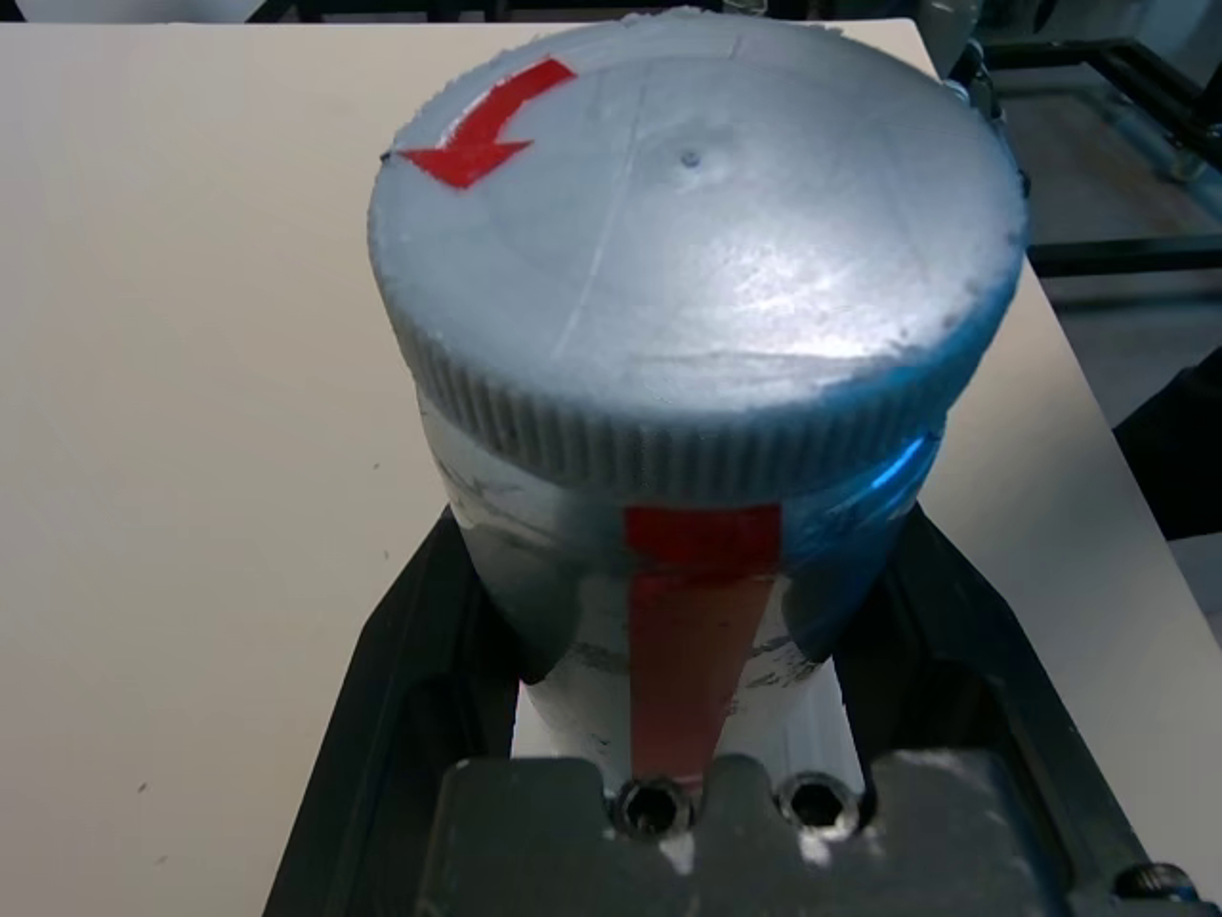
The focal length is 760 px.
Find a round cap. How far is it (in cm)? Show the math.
Location: (697, 256)
Opposite edges: (371, 256), (1020, 256)
Apparent size = 1020 - 371 = 649 px
Real size ≈ 5.3 cm
Distance = focal length × real size / apparent size = 760 × 5.3 / 649 = 6.2 cm
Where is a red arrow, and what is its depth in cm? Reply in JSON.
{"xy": [468, 153], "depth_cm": 6.8}
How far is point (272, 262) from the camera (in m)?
0.35
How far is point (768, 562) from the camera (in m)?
0.07
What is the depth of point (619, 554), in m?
0.07
